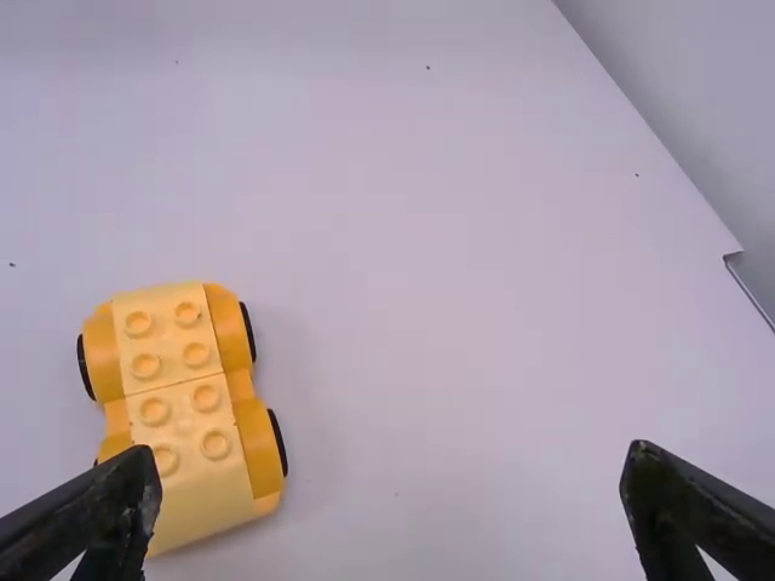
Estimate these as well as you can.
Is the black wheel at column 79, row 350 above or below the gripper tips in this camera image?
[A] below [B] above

B

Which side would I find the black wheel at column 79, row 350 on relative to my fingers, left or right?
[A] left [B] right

A

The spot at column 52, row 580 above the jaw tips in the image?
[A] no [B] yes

A

